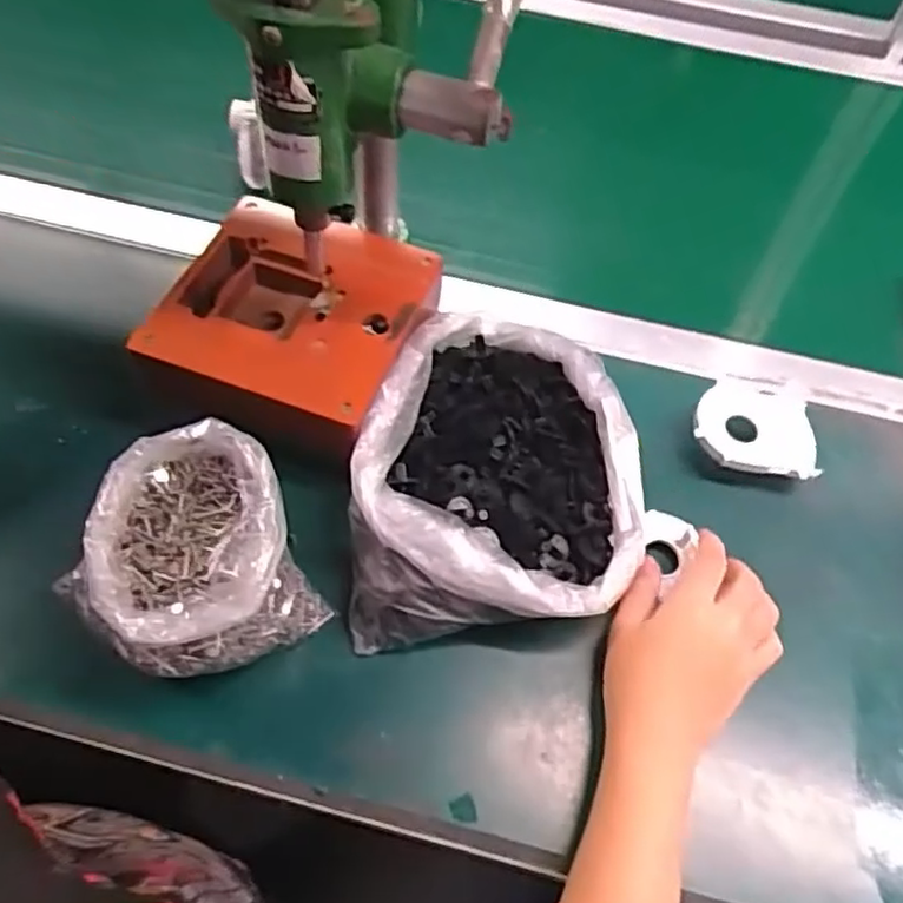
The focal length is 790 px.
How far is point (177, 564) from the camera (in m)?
0.392
